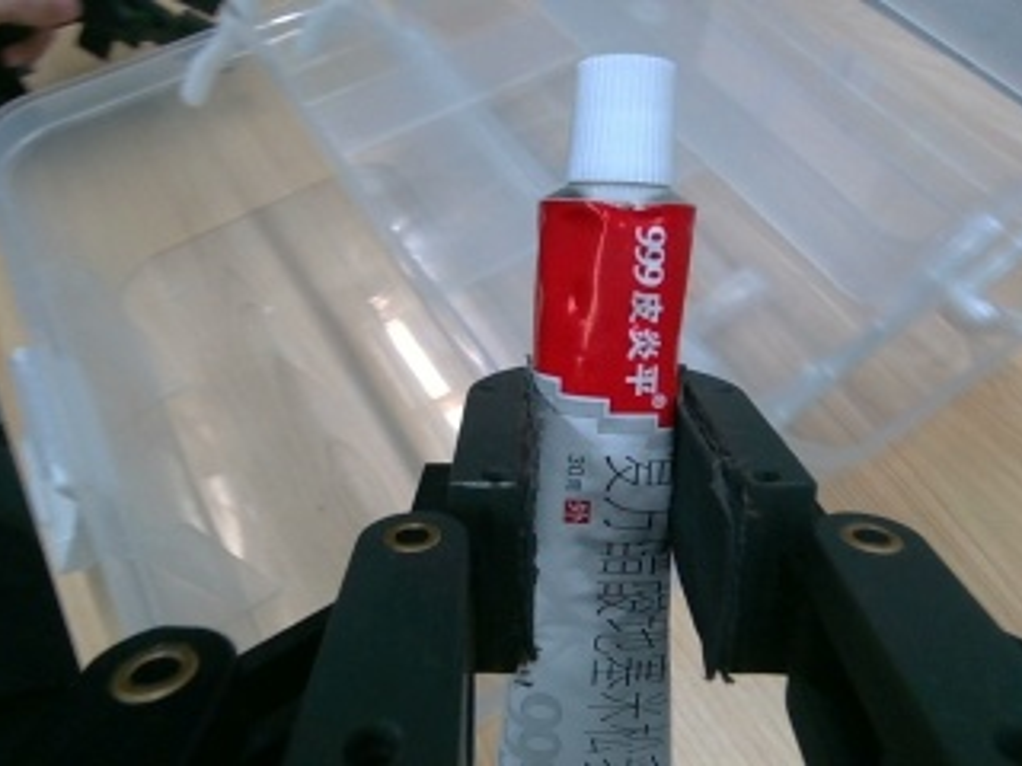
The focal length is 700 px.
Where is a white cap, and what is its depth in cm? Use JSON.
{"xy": [624, 113], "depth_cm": 9.4}
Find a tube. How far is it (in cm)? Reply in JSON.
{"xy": [608, 416], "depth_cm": 9.4}
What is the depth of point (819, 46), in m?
0.477
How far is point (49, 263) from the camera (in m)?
0.292
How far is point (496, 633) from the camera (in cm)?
8.1
